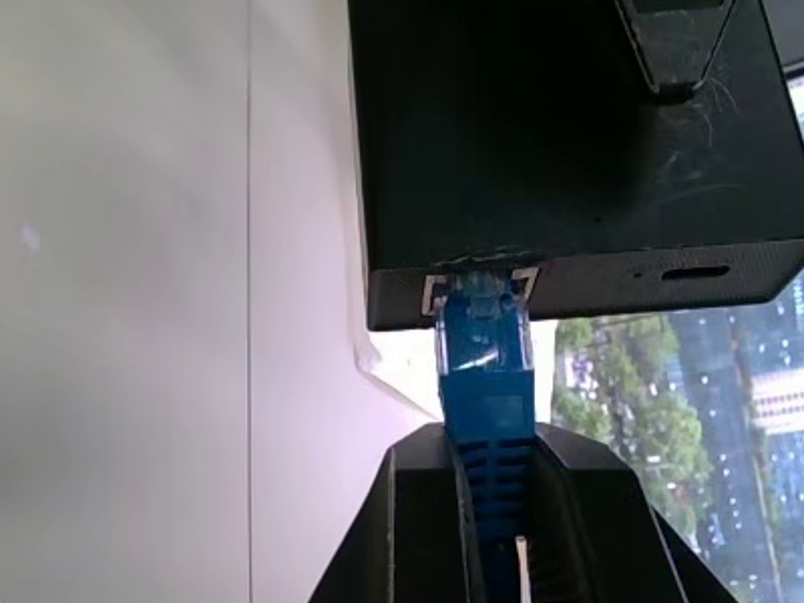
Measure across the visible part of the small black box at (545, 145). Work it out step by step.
True size ~ 5.5 cm
Edge pixels: (357, 158), (797, 129)
Apparent size = sqrt((797 - 357)**2 + (158 - 129)**2) = 441 px
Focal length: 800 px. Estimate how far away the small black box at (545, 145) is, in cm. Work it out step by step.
Depth = focal length * true size / apparent size = 800 * 5.5 / 441 = 10.0 cm
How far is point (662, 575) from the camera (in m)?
0.066
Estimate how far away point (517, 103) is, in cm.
10.1
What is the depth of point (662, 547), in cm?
6.8
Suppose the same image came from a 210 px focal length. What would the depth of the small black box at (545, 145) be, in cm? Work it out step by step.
Depth = focal length * true size / apparent size = 210 * 5.5 / 441 = 2.6 cm
